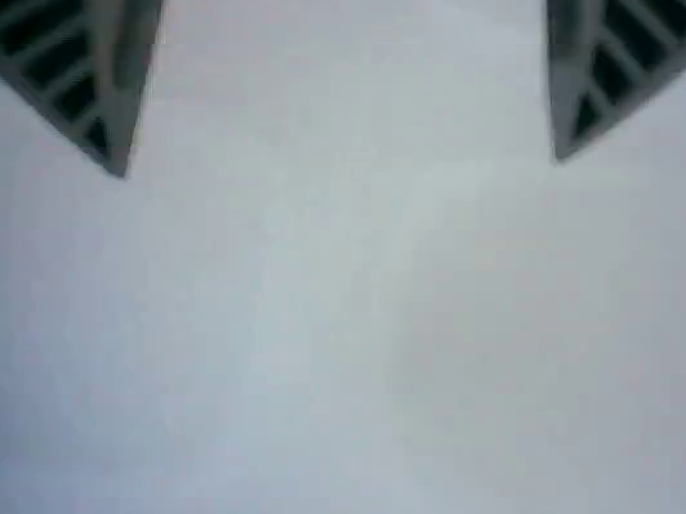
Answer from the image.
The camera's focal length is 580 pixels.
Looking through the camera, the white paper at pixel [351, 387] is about 18 cm away.
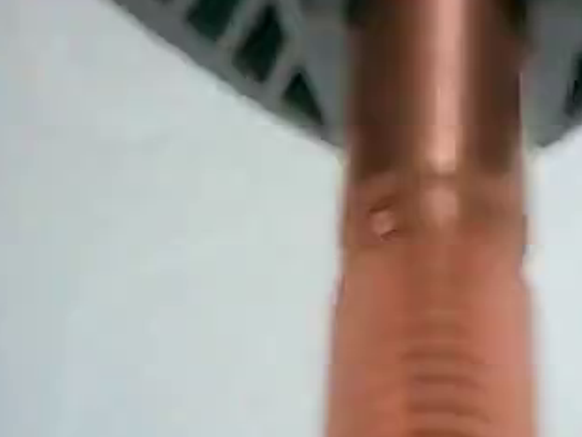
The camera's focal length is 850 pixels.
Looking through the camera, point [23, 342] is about 19 cm away.
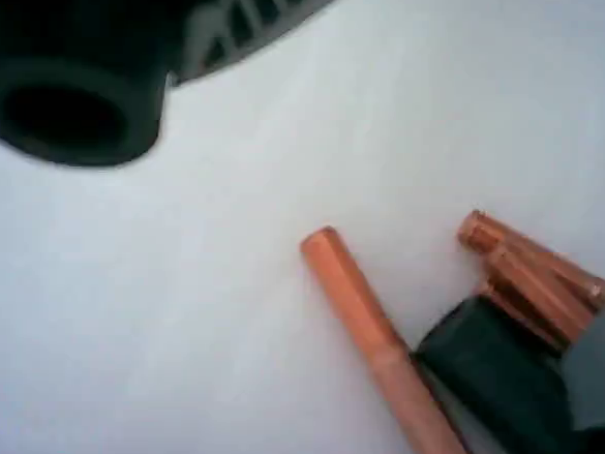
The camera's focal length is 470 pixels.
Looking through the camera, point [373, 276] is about 24 cm away.
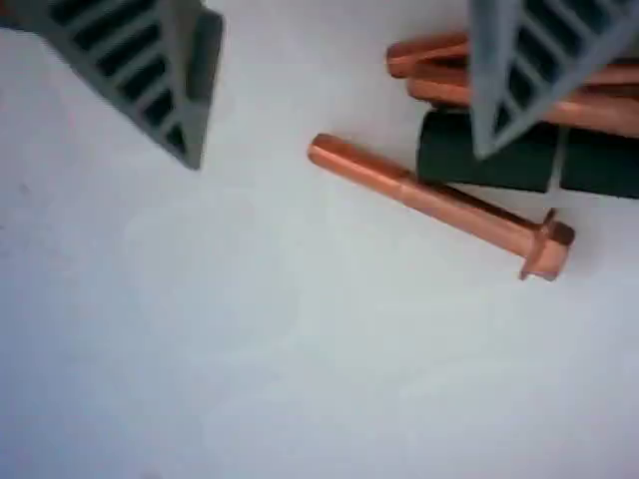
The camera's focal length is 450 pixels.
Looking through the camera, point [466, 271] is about 23 cm away.
